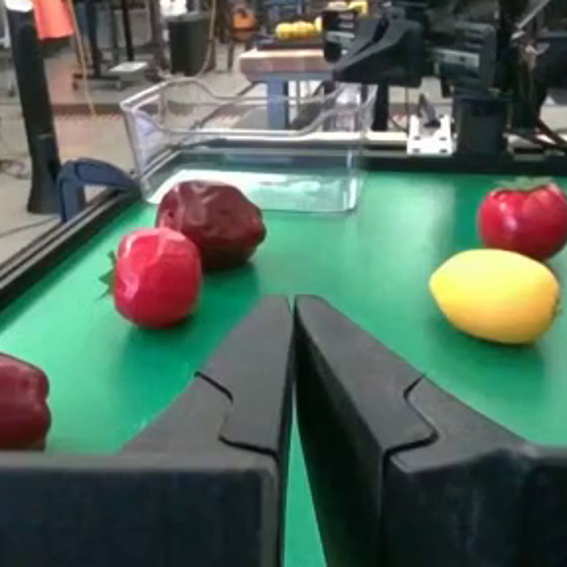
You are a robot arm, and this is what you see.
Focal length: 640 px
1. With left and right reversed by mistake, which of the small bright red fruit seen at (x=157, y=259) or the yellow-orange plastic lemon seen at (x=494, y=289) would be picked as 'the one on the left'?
the yellow-orange plastic lemon
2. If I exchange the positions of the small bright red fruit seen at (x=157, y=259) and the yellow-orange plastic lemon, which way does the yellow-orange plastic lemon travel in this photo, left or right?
left
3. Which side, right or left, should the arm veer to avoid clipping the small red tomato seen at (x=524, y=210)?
left
